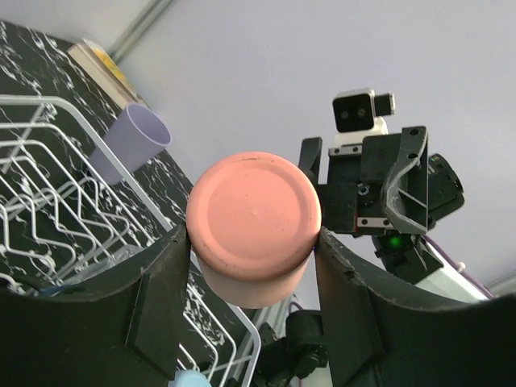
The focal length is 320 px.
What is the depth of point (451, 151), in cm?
70.7
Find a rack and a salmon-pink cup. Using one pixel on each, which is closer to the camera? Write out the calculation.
Rack: at (43, 193), depth ≈ 42.0 cm
Salmon-pink cup: at (253, 207), depth ≈ 13.5 cm
Depths: 13.5 < 42.0
Closer to the camera: salmon-pink cup
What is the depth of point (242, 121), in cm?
79.5
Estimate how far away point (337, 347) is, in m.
0.105
